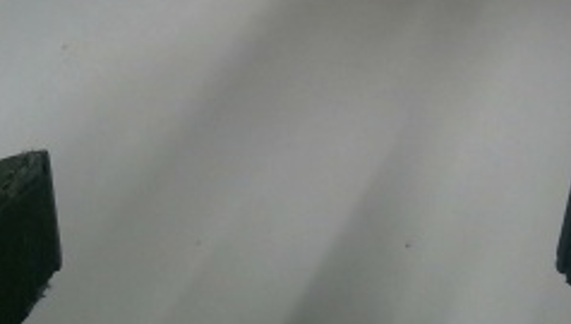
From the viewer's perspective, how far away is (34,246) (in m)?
0.079

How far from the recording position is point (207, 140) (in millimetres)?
160

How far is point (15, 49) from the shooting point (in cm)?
16.5

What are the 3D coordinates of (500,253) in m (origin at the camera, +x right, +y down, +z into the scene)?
(0.062, 0.026, 0.156)

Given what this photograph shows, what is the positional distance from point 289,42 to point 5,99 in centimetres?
9.4

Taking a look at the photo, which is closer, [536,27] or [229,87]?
[229,87]

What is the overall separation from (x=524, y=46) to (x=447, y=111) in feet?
0.146

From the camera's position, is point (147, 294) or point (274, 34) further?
point (274, 34)

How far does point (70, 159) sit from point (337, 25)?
0.331ft

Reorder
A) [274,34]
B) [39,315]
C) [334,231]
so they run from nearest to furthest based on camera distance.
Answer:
[39,315] < [334,231] < [274,34]

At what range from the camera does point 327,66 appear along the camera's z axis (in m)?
0.177

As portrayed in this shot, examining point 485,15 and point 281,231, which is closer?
point 281,231

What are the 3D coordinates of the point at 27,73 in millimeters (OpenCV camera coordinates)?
(-83, -28, 162)

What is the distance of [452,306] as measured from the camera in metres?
0.147

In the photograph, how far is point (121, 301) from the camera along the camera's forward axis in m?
0.136

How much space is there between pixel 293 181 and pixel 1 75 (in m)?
0.099

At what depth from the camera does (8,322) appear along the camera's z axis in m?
0.073

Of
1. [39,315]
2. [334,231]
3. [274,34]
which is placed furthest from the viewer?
[274,34]

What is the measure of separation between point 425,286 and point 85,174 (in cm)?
10.2

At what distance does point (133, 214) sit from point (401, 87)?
9.7 cm

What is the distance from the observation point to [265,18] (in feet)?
0.600

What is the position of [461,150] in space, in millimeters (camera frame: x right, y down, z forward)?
(56, -4, 169)

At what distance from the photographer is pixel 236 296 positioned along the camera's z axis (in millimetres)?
141
